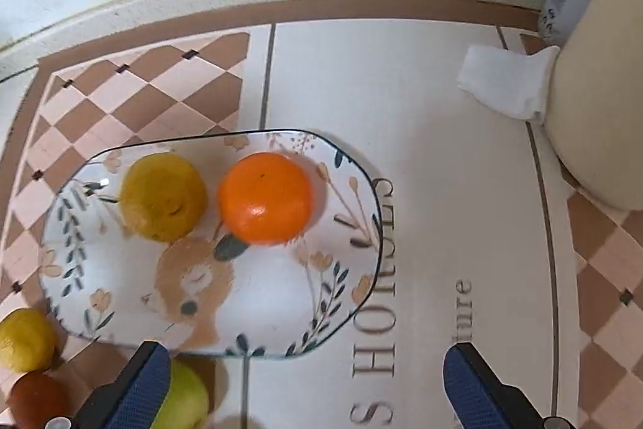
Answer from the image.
> Splitting the picture with one vertical line so the orange at (264, 194) and the lemon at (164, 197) land on different sides, which side gets the orange at (264, 194): right or left?
Right.
> If the orange at (264, 194) is nudged a bit to the right in the camera view, does the horizontal gap between it and the lemon shrink?
No.
